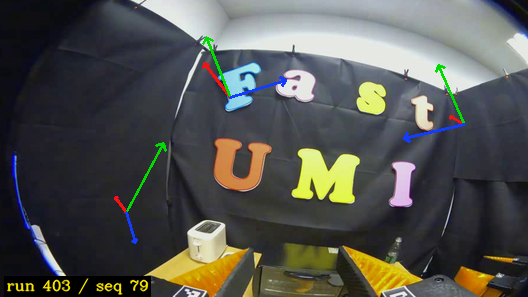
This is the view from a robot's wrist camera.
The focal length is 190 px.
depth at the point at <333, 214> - 834 millimeters.
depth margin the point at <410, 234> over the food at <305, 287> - 298 millimeters.
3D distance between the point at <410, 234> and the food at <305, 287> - 741 millimeters.
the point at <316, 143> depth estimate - 929 millimeters.
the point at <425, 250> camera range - 605 millimeters.
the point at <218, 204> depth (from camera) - 918 millimeters.
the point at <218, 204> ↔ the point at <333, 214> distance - 593 millimeters.
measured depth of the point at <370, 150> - 873 millimeters.
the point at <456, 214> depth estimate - 527 millimeters.
